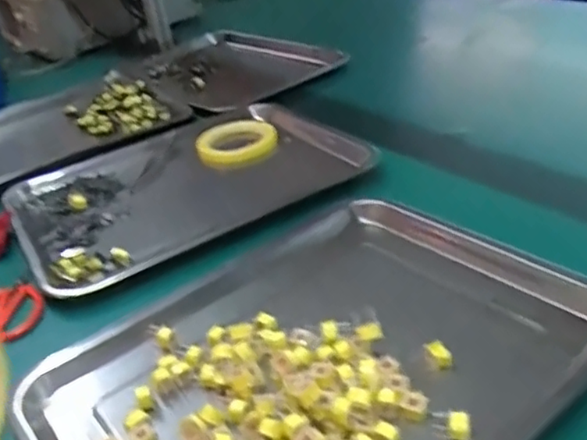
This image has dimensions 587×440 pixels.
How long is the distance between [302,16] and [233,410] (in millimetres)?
1320

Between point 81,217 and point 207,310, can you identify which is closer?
point 207,310

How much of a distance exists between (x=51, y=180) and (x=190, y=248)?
0.28m

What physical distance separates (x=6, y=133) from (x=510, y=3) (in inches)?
36.39

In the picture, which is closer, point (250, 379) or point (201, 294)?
point (250, 379)

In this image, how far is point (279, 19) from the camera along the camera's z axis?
155.0 centimetres

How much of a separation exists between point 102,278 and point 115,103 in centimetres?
43.9

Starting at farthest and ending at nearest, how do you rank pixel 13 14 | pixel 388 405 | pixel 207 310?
1. pixel 13 14
2. pixel 207 310
3. pixel 388 405

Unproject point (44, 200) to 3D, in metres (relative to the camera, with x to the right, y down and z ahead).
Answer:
(-0.309, -0.025, 0.758)

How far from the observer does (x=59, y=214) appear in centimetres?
71.0

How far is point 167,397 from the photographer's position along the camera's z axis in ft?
1.50

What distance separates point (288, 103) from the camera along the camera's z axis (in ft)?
3.02

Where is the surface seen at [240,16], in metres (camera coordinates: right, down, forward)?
(-0.129, -0.489, 1.485)

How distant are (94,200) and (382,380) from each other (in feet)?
1.49

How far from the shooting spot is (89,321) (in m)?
0.54

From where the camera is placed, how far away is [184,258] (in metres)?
0.59

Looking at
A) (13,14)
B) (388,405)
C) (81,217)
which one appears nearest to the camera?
(388,405)

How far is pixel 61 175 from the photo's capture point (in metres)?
0.78

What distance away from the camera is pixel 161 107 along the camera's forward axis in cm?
91.9

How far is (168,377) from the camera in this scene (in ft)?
1.51

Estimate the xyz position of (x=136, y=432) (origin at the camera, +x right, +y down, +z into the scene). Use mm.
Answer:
(-107, 145, 419)

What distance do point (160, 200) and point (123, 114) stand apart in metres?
0.24

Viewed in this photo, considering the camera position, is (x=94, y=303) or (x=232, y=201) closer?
(x=94, y=303)
